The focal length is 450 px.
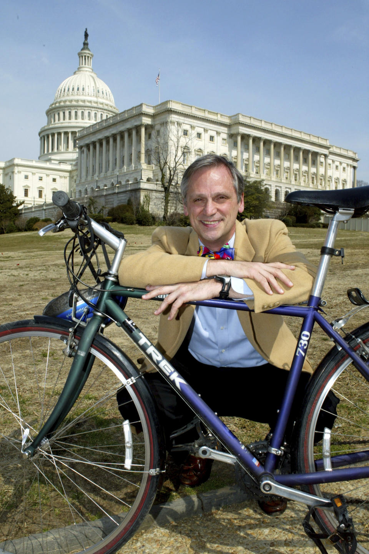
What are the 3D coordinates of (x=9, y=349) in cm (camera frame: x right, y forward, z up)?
(-86, 222, -36)

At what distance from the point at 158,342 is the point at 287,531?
3.53 ft

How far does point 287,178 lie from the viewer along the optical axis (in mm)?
75312

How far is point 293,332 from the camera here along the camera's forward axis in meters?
5.39

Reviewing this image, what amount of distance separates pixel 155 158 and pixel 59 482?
56931mm

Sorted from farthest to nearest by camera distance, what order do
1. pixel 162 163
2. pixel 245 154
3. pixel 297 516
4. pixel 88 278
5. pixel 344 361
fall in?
pixel 245 154
pixel 162 163
pixel 88 278
pixel 297 516
pixel 344 361

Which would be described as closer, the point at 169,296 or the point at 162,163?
the point at 169,296

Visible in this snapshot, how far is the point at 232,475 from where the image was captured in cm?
254

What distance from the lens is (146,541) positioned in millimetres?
2020

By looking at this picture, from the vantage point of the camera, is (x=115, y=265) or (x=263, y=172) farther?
(x=263, y=172)

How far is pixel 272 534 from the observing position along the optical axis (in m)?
2.05

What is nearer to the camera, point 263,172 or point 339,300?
point 339,300

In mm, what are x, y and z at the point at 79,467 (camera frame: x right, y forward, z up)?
(-594, 2547, -1076)

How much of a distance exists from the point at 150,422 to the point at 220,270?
704 mm

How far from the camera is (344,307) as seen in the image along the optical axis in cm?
638

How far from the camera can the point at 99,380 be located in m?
3.63

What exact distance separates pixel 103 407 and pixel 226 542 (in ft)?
4.82

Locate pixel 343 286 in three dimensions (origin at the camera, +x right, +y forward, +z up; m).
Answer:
(2.86, 8.11, -0.17)

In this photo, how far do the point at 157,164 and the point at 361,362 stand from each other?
195ft

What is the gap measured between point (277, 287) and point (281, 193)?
243 ft

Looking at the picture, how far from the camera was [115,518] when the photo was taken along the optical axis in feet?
6.44

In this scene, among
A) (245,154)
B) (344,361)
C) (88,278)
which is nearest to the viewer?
(344,361)

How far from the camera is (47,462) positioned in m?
2.12
